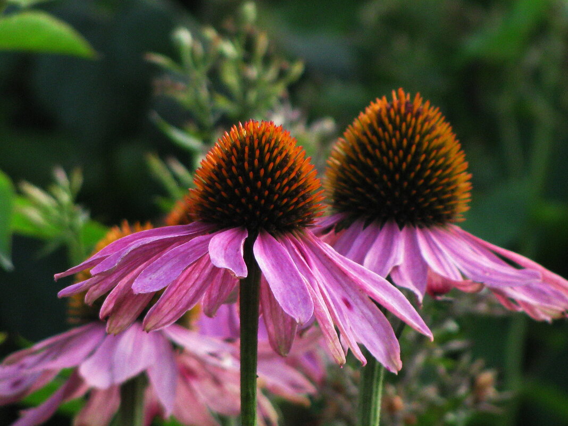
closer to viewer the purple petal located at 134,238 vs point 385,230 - the purple petal located at 134,238
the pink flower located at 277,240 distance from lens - 9.3 inches
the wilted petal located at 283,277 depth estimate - 8.5 inches
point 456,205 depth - 11.4 inches
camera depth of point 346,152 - 11.6 inches
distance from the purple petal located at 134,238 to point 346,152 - 3.3 inches
